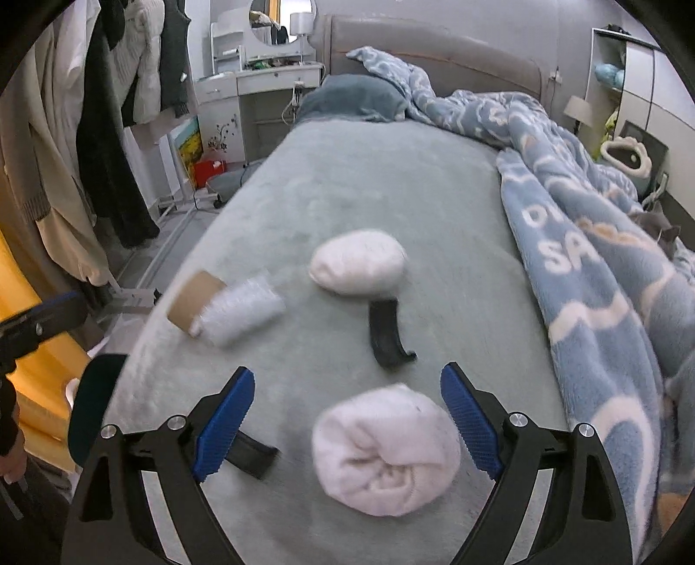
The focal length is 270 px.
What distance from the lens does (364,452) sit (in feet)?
0.31

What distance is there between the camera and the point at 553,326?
174 millimetres

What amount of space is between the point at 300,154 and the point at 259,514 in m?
0.54

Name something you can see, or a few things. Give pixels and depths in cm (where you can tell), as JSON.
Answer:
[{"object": "tube", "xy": [195, 305], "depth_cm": 15.7}, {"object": "rack", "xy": [168, 242], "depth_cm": 93.5}, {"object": "blue patterned blanket", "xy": [587, 242]}]

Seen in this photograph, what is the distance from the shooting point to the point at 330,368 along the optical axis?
0.17 metres

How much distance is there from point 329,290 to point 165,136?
1313mm

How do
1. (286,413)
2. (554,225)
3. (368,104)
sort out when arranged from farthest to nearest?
(368,104)
(554,225)
(286,413)

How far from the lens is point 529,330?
7.42 inches

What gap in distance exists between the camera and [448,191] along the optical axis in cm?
36.2

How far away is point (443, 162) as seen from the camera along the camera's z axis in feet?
1.53

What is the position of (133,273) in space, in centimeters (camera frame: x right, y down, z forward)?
(-86.8, -8.0, 82.8)

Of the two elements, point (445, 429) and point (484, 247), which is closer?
point (445, 429)

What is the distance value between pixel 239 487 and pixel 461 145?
0.81m

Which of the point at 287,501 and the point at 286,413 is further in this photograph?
the point at 286,413

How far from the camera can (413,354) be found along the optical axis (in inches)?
6.62

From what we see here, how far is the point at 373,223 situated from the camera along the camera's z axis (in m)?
0.29

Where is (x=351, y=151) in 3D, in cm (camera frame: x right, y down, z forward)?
(0.8, -27.9, 47.5)

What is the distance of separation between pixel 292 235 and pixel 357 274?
117 mm
